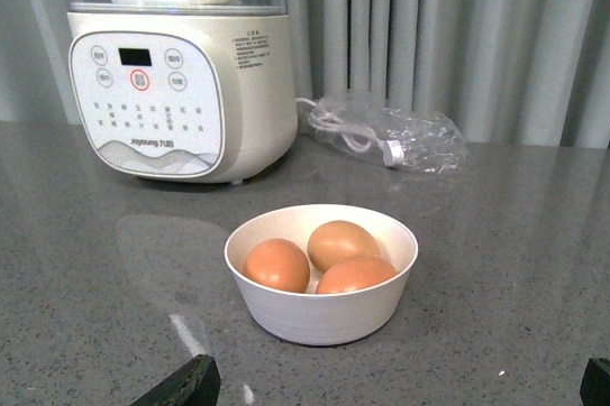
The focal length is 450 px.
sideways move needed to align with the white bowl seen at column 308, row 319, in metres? 0.035 m to the left
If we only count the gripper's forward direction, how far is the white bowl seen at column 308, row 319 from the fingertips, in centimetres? 12.4 cm
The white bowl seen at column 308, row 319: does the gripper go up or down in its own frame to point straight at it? down
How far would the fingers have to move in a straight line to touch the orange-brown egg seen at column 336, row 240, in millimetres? 205 mm
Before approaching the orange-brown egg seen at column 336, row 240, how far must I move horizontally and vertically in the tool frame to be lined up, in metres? 0.022 m to the left; 0.064 m down
